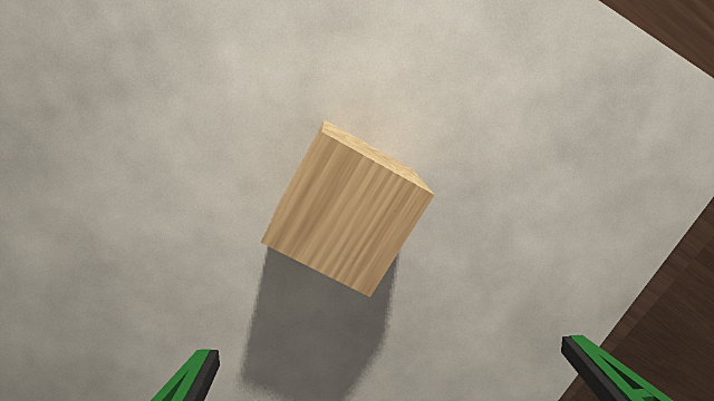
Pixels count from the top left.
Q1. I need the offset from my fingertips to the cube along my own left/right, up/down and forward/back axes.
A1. 1.2 cm to the left / 1.7 cm up / 8.8 cm forward

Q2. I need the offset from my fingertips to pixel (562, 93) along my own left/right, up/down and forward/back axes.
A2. 11.3 cm to the right / 6.8 cm up / 15.1 cm forward

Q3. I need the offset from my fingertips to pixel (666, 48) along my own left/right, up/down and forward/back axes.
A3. 17.0 cm to the right / 9.3 cm up / 15.2 cm forward

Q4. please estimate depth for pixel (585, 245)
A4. 28.6 cm

